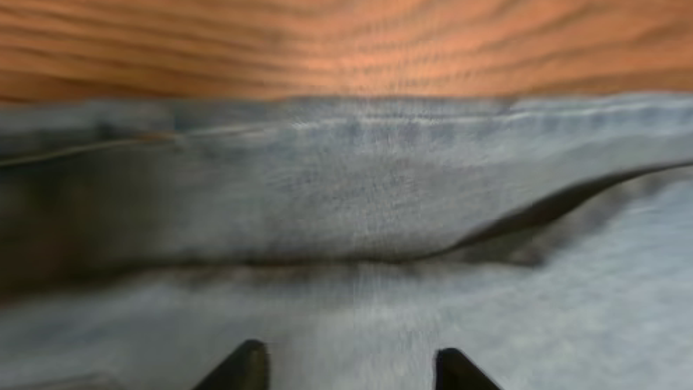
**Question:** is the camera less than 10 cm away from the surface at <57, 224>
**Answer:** no

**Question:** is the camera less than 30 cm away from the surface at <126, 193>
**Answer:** yes

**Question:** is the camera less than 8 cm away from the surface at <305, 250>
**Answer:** no

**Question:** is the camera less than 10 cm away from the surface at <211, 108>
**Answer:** no

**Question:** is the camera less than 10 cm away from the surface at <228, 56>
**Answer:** no

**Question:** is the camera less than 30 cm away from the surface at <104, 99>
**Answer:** yes

